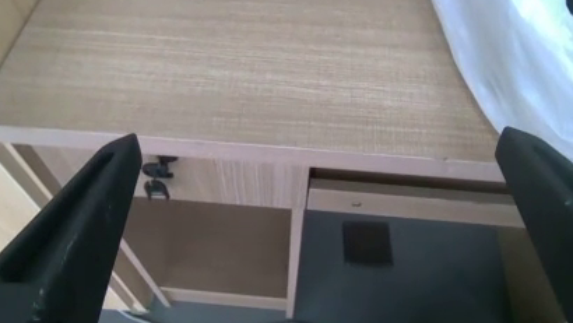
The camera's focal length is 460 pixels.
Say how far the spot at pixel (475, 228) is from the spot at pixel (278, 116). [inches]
The actual distance between the spot at pixel (475, 228) and the spot at pixel (278, 116) is close to 35.4 in.
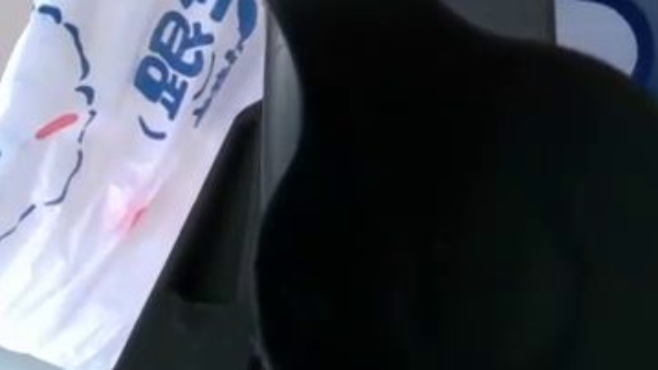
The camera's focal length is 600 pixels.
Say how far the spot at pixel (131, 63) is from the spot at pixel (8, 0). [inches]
The actual distance between the spot at pixel (131, 63) and the spot at pixel (8, 0) is close to 3.4 in.
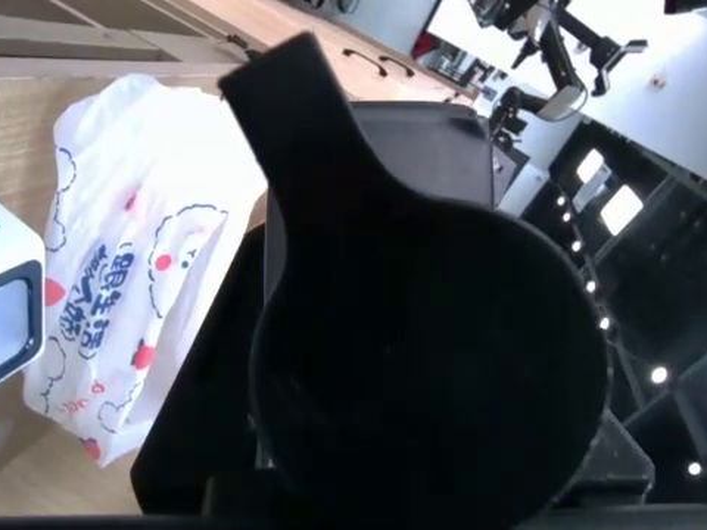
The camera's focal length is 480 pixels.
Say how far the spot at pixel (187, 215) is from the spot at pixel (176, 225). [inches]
The actual distance between the spot at pixel (187, 215) and the spot at pixel (176, 225) is close to 0.5 in.
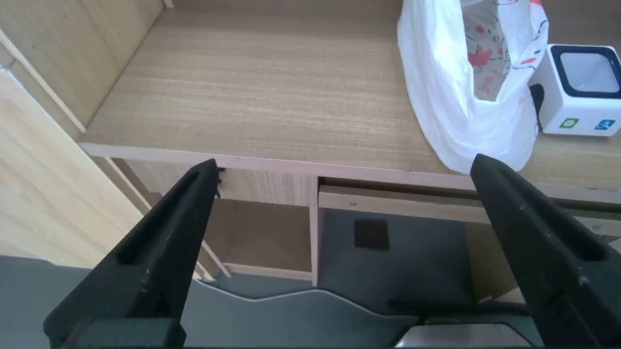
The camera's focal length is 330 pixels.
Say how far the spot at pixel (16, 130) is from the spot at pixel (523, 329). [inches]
The actual distance between the spot at pixel (16, 130) and the spot at pixel (523, 329) is close to 49.7 in.
